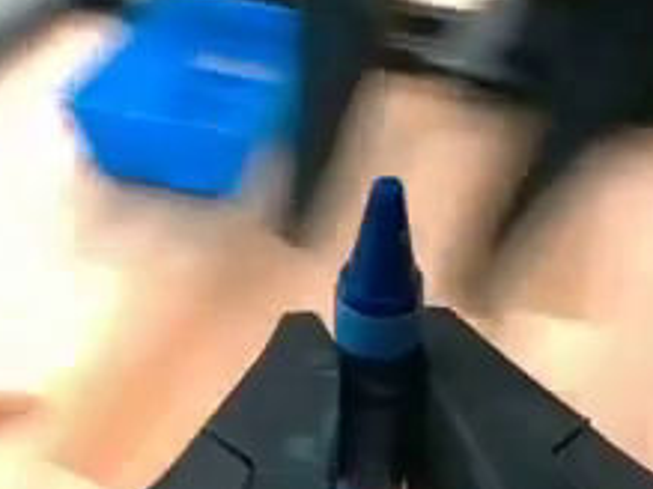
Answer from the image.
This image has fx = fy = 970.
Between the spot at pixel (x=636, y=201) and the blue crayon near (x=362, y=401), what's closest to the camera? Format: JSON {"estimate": "blue crayon near (x=362, y=401)"}
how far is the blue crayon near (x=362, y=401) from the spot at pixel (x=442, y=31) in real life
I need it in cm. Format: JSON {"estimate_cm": 62.7}
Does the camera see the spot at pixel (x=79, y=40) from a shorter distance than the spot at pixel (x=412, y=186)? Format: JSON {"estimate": false}
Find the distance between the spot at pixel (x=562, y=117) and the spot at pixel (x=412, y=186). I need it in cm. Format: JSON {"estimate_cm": 39.2}
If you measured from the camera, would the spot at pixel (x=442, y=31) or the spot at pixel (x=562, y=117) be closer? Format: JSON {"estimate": "spot at pixel (x=562, y=117)"}
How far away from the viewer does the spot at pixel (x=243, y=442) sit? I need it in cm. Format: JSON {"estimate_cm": 7.3}
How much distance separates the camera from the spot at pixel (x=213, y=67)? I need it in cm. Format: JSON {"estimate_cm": 65.6}
